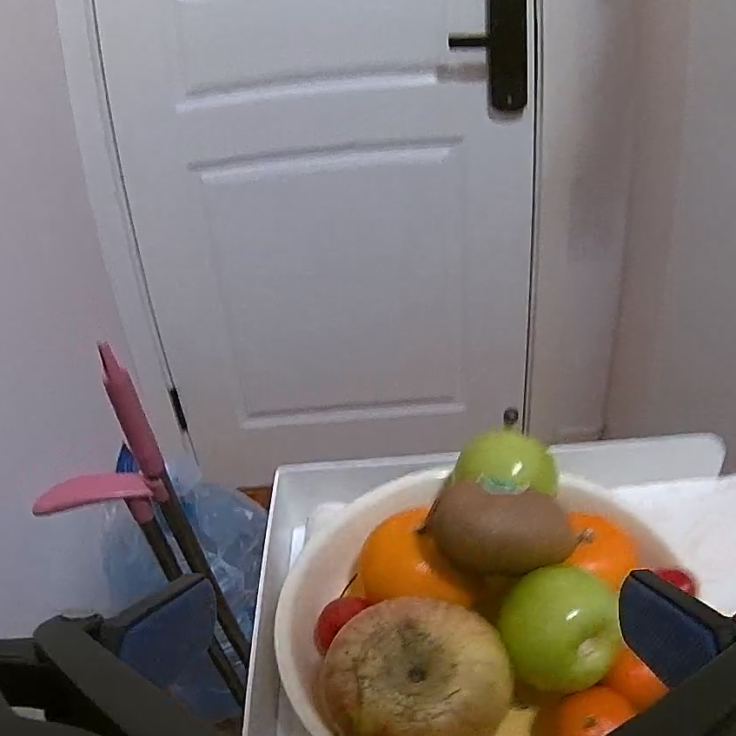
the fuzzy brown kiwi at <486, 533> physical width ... 1.3 in
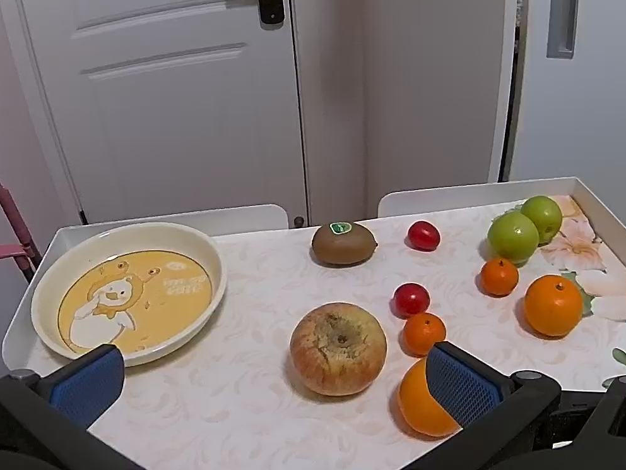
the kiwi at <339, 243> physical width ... 1.7 in
